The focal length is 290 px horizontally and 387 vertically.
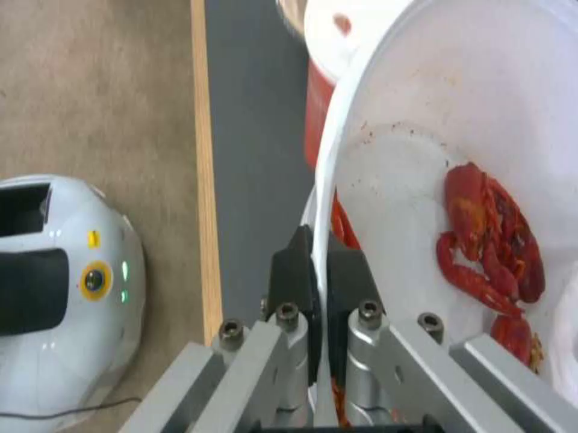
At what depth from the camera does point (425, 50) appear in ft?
0.532

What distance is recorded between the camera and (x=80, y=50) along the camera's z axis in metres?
1.279

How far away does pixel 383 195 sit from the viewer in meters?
0.190

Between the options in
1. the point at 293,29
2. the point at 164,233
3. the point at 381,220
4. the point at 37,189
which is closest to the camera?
the point at 381,220

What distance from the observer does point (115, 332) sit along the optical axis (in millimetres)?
865

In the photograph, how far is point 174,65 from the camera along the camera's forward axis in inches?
51.14

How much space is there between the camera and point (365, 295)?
99 millimetres

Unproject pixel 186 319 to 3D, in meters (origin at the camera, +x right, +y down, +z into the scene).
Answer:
(-0.390, 0.293, 1.101)

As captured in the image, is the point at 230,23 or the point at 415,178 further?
the point at 230,23

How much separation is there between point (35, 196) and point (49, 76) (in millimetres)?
572

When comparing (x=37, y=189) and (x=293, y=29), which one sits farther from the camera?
(x=37, y=189)

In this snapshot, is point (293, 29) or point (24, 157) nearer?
point (293, 29)

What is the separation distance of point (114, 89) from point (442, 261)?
143.3 cm

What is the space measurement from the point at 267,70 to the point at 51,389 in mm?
875

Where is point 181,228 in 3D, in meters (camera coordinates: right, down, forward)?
(-0.432, 0.039, 1.167)

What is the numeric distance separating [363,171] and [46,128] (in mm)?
1485

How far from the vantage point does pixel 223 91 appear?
1.339 ft

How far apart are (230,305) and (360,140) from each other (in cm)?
23.4

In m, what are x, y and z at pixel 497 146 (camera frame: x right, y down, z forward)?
(0.140, -0.035, 0.195)

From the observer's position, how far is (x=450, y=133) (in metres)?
0.197

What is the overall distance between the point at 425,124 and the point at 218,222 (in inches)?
10.17

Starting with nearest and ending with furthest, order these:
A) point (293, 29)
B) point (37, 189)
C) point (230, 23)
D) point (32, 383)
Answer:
point (293, 29), point (230, 23), point (32, 383), point (37, 189)

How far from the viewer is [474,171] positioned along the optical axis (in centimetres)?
19.3
